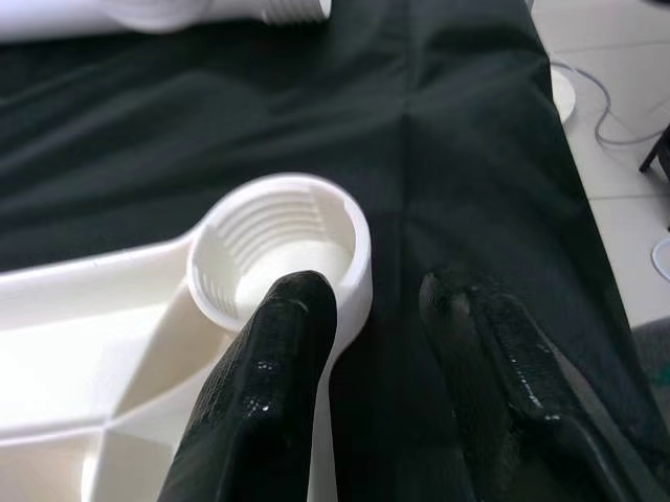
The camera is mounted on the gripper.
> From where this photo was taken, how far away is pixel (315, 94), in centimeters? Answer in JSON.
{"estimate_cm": 22.4}
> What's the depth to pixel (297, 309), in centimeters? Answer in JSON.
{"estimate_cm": 7.7}
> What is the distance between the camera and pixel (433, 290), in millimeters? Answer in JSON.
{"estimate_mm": 87}
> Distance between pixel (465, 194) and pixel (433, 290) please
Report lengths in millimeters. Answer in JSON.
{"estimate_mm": 99}
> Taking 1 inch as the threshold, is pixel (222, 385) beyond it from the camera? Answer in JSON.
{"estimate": true}
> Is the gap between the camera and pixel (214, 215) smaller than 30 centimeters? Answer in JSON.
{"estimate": true}
